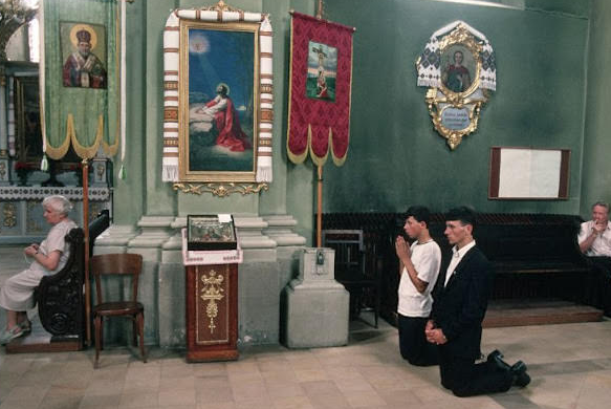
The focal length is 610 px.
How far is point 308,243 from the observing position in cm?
644

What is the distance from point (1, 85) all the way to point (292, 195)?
8936 millimetres

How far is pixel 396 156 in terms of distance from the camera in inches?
326

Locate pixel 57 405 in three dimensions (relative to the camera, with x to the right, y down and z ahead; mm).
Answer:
(-1740, 1406, 4261)

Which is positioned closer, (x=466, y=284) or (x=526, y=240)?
(x=466, y=284)

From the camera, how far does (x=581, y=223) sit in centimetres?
798

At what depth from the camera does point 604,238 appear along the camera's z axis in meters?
7.33

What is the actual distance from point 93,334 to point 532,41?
23.0ft

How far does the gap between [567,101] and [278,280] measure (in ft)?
18.3

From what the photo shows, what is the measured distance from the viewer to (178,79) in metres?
5.50

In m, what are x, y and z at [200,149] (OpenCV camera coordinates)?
(-0.97, -0.51, 5.62)

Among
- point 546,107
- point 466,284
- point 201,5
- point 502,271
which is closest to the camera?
point 466,284

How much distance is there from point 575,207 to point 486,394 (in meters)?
5.28

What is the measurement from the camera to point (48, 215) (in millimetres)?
5602

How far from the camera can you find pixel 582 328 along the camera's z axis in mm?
6696

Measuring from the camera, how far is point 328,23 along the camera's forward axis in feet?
19.6

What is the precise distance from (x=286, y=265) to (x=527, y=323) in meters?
2.90

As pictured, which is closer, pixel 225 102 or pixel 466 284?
pixel 466 284

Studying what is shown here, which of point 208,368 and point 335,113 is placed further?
point 335,113

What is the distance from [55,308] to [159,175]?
5.03ft

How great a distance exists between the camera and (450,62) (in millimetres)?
8375

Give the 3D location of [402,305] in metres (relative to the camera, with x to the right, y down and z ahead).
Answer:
(0.84, 0.87, 5.23)

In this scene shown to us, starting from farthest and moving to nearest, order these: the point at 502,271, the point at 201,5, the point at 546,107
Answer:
the point at 546,107 > the point at 502,271 > the point at 201,5
